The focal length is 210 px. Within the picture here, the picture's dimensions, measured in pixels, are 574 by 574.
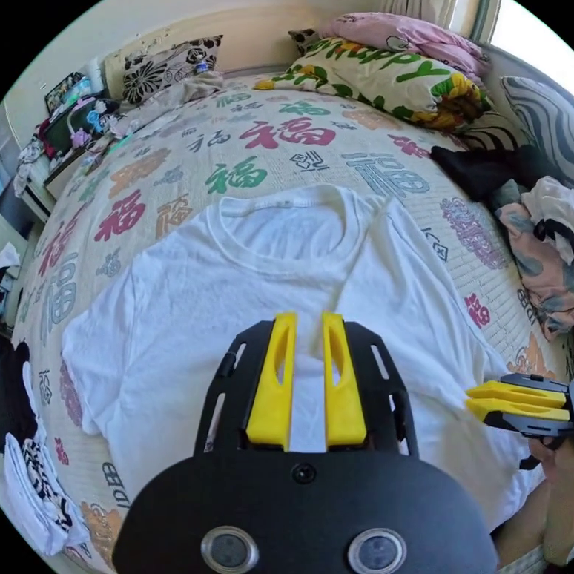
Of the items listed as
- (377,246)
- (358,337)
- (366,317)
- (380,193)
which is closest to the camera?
(358,337)

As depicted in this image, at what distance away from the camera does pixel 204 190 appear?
1.069 ft

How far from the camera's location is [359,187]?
1.024 feet

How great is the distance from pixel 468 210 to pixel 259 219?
394 mm

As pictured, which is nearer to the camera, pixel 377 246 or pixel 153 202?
pixel 377 246

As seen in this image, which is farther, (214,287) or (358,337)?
(214,287)

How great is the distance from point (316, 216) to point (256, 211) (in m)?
0.083

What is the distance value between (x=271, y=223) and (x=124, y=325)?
9.43 inches

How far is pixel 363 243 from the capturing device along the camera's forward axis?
25.4 cm

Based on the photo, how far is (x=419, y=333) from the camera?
0.198 metres

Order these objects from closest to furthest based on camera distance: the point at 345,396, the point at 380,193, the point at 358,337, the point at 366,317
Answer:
the point at 345,396
the point at 358,337
the point at 366,317
the point at 380,193

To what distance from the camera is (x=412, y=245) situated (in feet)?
0.829

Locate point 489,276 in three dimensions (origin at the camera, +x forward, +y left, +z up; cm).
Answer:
(22.8, -31.4, 2.7)

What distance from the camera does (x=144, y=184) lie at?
0.377m

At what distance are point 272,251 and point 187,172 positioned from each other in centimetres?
29.0

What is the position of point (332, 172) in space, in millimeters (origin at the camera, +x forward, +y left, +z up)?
(329, -74, 201)

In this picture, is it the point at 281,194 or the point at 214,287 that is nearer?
the point at 214,287

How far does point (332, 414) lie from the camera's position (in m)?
0.061

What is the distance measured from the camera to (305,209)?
0.929ft

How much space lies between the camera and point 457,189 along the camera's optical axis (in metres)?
0.327

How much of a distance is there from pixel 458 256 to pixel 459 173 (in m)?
0.255

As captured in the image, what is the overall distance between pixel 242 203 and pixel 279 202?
0.055 meters

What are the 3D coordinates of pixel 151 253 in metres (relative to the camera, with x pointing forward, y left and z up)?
(0.258, 0.189, 0.050)
